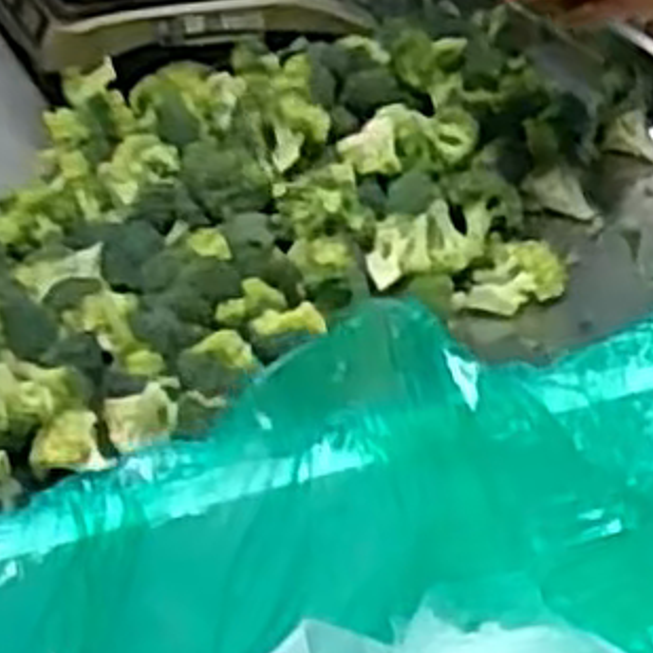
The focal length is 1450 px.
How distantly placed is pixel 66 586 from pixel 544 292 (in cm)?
65.6

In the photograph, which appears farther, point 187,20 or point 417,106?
point 187,20

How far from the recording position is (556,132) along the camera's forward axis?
125.2 cm

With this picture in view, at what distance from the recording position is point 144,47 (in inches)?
50.53

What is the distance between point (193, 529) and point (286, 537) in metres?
0.03

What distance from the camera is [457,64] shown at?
1.19m

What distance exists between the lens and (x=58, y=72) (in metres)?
1.29

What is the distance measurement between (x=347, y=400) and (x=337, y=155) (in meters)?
0.65

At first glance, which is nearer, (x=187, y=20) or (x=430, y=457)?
(x=430, y=457)

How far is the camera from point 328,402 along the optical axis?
0.50m

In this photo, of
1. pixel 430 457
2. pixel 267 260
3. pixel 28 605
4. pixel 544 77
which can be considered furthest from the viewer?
pixel 544 77

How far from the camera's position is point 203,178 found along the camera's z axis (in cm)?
112.0

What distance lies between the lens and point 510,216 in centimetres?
114.8

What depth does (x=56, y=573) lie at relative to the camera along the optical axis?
458 millimetres

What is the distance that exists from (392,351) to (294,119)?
66.1 cm

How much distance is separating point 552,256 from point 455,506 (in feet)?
1.90

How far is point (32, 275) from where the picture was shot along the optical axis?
1.01 metres

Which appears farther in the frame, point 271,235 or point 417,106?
point 417,106

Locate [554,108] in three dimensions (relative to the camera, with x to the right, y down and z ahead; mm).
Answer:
(200, -191, 1261)

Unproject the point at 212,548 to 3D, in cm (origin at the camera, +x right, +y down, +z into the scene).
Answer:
(-3.8, 7.4, 48.4)

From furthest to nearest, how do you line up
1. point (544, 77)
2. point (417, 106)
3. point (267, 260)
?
point (544, 77) → point (417, 106) → point (267, 260)

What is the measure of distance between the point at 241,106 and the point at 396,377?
722 mm

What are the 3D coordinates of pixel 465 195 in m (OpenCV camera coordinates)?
(0.108, -0.102, 1.121)
